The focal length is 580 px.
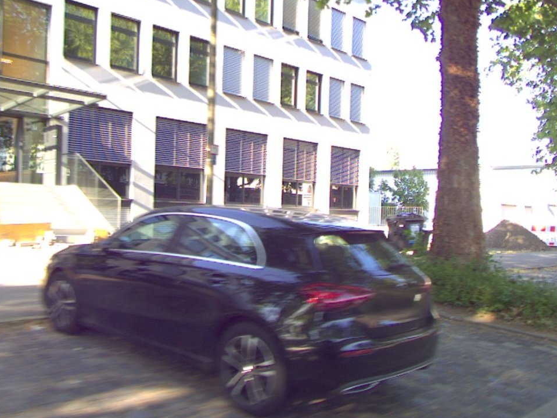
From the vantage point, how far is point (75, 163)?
16.6 metres

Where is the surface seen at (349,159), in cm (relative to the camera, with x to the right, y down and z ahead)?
(353, -241, 3040)

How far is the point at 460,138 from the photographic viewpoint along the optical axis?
30.5 feet

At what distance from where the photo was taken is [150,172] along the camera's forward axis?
2084 centimetres

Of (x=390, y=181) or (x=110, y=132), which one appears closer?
(x=110, y=132)

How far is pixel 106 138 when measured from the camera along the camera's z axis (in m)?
19.5

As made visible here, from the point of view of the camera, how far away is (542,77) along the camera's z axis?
27.8 m

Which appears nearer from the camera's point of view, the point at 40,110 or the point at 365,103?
the point at 40,110

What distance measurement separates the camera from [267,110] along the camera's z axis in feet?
83.9

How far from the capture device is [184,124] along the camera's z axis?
22.1 meters

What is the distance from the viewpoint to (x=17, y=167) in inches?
682

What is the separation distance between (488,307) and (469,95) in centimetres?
312

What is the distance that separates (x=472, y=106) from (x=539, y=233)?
24.8 m

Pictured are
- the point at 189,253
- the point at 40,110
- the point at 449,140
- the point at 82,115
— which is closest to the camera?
the point at 189,253

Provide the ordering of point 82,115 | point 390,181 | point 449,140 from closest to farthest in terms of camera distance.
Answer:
point 449,140 → point 82,115 → point 390,181

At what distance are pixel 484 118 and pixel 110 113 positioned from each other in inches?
543

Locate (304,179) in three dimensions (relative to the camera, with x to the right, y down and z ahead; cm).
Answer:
(112, -133, 2783)

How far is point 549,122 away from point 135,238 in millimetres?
25805

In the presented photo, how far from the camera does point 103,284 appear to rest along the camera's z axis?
5.29 metres

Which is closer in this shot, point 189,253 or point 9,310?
point 189,253

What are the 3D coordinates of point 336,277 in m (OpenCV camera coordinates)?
(0.37, 0.44, 3.99)

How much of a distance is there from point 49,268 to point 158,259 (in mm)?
1961

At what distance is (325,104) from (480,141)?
19.8m
